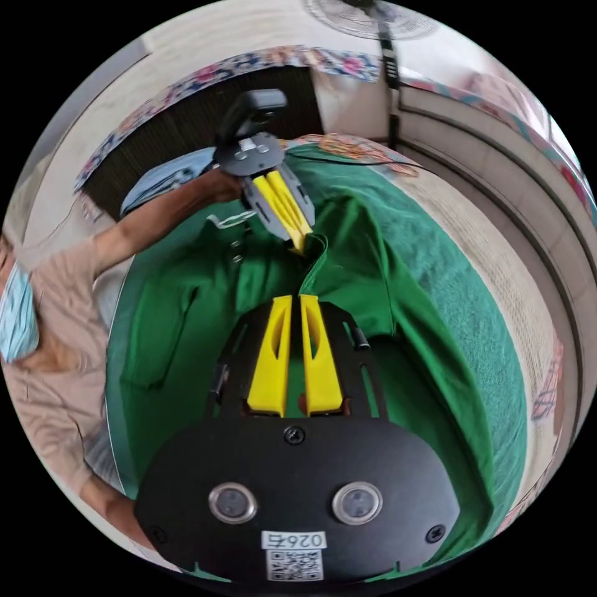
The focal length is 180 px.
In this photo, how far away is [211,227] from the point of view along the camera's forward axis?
57.7 centimetres

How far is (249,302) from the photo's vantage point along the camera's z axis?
0.424m

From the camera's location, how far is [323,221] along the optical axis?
1.691 ft
